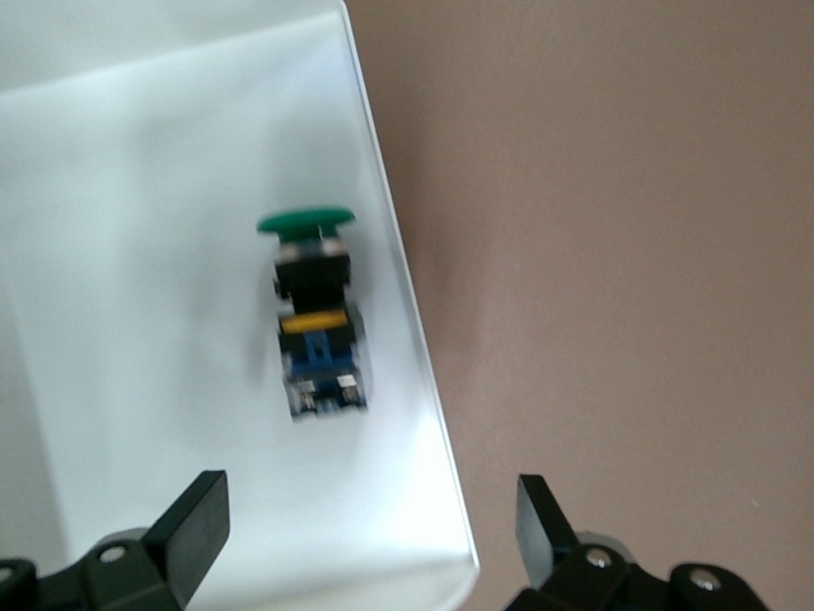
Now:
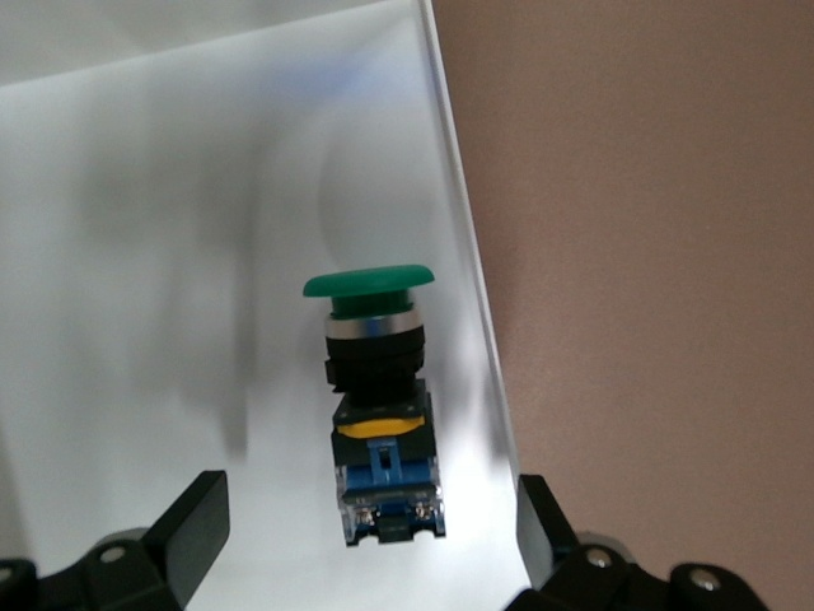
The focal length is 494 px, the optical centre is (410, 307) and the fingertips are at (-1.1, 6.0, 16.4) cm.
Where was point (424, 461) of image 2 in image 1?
[348, 350]
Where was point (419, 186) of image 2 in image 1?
[344, 153]
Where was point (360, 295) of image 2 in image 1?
[297, 228]
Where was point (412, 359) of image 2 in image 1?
[339, 276]
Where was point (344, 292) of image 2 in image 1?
[285, 225]
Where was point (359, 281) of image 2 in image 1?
[297, 220]
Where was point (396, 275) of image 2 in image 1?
[325, 214]
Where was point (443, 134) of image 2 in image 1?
[362, 115]
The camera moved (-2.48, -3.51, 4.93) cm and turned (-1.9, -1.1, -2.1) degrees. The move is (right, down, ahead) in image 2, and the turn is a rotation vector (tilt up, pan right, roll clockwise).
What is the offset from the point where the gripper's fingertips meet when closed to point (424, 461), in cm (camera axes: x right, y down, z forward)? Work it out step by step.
Same point in image 1: (348, 350)
Lens distortion: small
With the camera's turn undone = (348, 350) rotated by (1.9, 1.1, 2.1) degrees = (357, 331)
Disparity in y = 331 - 461 = -130 px
Pixels from centre = 331 - 307 = 24 px
Depth = (focal length × move down - pixels from centre × move ahead) / disparity = (494 × (-3.51) - 24 × 4.93) / (-130) = (-1733.94 - 118.32) / (-130) = -1852.26 / (-130) = 14.2 cm
Right of the camera = (x - centre x) × depth / focal length = (424 - 410) × 14.2 / 494 = 0.4 cm
Down from the camera = (y - centre y) × depth / focal length = (461 - 307) × 14.2 / 494 = 4.4 cm
Offset = (right, down, depth) - fingertips = (0.4, 4.4, 14.2) - (-1.1, 6.0, 16.4) = (1.5, -1.6, -2.2) cm
Would the fingertips close on that exact spot? maybe
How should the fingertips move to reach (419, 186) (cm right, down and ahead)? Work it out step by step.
Same point in image 1: (344, 153)
Lens distortion: small
With the camera's turn undone = (344, 153) rotated by (1.9, 1.1, 2.1) degrees = (359, 133)
Disparity in x = 359 - 419 = -60 px
Pixels from centre = 359 - 410 = -51 px
Depth = (focal length × move right - pixels from centre × move ahead) / disparity = (494 × (-2.48) - (-51) × 4.93) / (-60) = (-1225.12 - (-251.43)) / (-60) = -973.69 / (-60) = 16.2 cm
Right of the camera = (x - centre x) × depth / focal length = (419 - 410) × 16.2 / 494 = 0.3 cm
Down from the camera = (y - centre y) × depth / focal length = (186 - 307) × 16.2 / 494 = -4.0 cm
Offset = (right, down, depth) - fingertips = (0.3, -4.0, 16.2) - (-1.1, 6.0, 16.4) = (1.4, -10.0, -0.2) cm
Would the fingertips close on that exact spot? no
